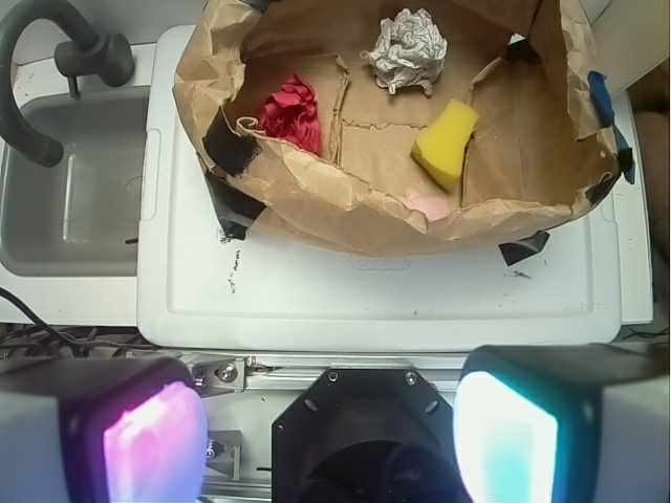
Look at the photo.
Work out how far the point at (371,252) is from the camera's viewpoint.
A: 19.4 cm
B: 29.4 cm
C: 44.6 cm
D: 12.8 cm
A

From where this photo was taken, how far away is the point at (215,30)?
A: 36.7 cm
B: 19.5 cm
B

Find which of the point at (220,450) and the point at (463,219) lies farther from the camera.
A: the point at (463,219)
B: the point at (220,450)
B

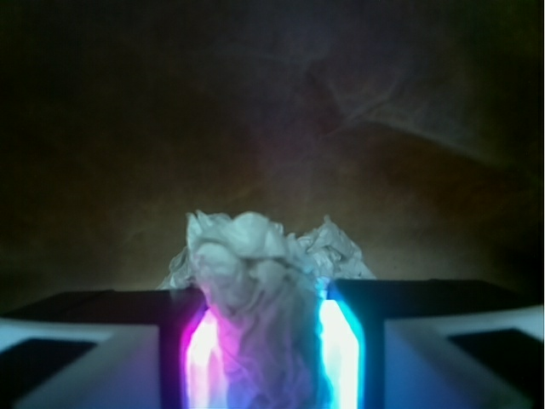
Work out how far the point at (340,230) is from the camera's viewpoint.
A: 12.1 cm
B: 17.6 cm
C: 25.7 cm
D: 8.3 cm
D

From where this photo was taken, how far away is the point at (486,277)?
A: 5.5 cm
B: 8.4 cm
B

